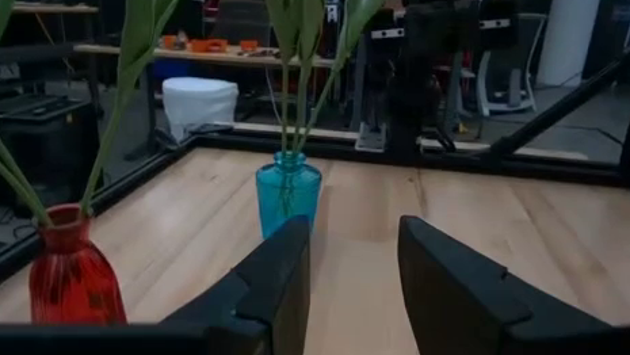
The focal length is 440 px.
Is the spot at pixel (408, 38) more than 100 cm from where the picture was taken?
No

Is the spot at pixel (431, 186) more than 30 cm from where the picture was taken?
Yes

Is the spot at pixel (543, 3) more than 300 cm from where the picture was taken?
Yes

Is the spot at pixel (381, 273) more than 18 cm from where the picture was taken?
Yes

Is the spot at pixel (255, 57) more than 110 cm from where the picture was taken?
Yes

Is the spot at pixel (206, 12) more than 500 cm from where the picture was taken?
No

